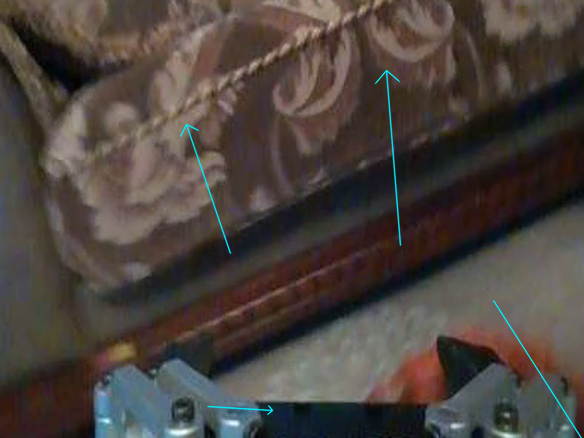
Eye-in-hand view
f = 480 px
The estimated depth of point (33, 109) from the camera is 723 millimeters.
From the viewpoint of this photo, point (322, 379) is 853 millimeters away.
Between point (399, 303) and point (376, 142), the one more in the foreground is point (376, 142).
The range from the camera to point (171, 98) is 665 millimeters.
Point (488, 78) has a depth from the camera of 719 millimeters.
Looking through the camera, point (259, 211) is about 706 millimeters away.
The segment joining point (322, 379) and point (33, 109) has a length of 567 millimeters.
